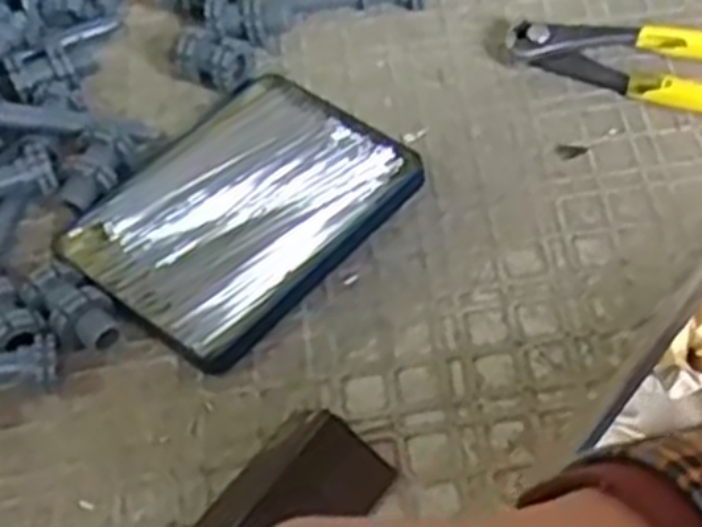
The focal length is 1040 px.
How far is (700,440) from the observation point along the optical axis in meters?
0.23

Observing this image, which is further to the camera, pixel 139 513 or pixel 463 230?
pixel 463 230

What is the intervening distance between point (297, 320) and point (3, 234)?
129 mm

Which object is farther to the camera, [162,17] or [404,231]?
[162,17]

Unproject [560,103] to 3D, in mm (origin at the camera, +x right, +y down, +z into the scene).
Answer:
(97, -74, 475)

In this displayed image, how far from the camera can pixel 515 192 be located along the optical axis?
44.5 centimetres

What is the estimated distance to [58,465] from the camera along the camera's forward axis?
0.39 metres

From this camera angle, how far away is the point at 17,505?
38.7 cm

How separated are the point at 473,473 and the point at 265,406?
0.08 m

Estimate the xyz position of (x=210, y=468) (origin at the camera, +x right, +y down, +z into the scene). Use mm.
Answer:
(-50, 74, 386)

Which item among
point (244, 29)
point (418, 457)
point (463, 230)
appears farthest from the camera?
point (244, 29)

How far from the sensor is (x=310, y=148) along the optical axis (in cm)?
46.6

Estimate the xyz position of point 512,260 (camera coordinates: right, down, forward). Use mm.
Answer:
(67, -1, 424)

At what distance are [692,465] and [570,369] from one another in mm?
177

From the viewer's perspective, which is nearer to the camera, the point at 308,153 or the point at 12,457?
the point at 12,457

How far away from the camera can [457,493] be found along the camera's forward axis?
1.199 ft

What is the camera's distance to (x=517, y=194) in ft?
1.46

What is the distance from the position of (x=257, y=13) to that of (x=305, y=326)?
165 millimetres

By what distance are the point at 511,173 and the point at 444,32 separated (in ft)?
0.31

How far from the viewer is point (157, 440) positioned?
1.298 feet

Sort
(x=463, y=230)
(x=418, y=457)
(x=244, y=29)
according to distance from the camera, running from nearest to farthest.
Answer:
(x=418, y=457) → (x=463, y=230) → (x=244, y=29)

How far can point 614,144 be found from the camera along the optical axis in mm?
454

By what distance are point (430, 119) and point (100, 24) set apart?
170 millimetres
